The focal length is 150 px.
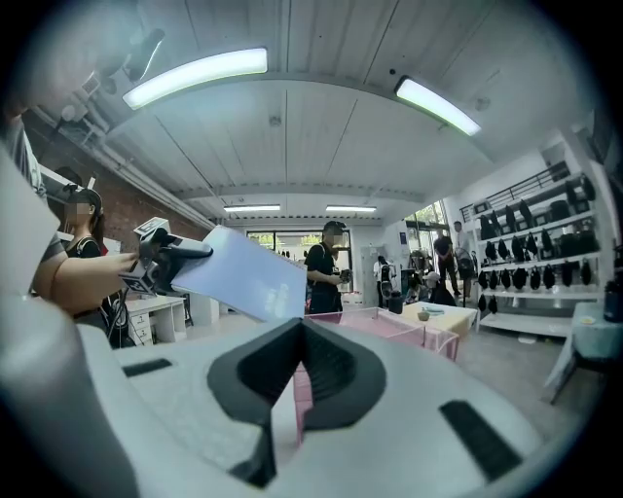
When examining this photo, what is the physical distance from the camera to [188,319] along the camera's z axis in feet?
8.843

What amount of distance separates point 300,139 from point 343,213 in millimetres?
2926

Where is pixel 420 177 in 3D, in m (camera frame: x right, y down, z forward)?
(2.286, -1.422, 2.305)

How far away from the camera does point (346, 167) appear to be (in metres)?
2.256

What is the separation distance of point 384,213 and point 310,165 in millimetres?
3239

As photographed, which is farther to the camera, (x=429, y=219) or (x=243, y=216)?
(x=429, y=219)

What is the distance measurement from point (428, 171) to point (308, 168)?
2262 millimetres

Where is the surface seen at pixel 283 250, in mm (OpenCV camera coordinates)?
(-616, 33, 4394)

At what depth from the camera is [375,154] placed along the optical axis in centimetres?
188.1

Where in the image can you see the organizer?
(389, 326)

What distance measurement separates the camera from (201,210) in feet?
11.469

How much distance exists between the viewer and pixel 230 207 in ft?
9.155

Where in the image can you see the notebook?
(244,273)

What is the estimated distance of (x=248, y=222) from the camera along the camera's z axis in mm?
4341

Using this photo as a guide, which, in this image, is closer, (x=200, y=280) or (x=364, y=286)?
(x=200, y=280)

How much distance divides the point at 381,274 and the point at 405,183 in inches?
86.05

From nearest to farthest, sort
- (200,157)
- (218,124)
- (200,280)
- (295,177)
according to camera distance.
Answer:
(200,280)
(218,124)
(200,157)
(295,177)

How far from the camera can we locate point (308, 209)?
3.991 metres

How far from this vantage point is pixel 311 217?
457.0 centimetres
